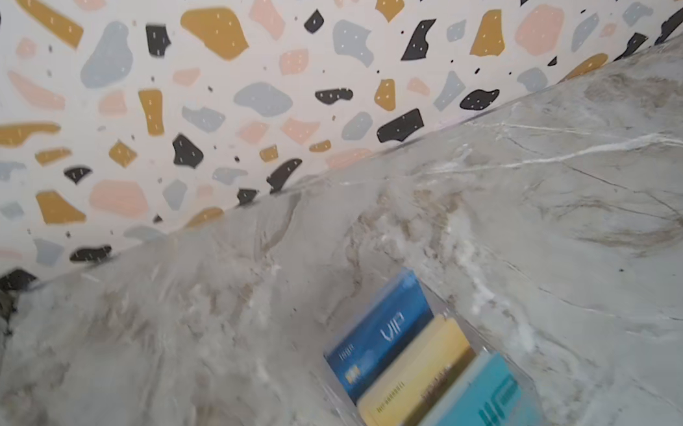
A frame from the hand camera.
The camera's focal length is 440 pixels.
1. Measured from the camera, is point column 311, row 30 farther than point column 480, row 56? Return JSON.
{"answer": false}
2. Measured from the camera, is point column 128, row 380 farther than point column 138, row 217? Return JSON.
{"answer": false}
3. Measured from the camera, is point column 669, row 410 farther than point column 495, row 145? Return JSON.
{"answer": false}
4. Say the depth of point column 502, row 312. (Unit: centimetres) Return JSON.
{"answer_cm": 37.9}
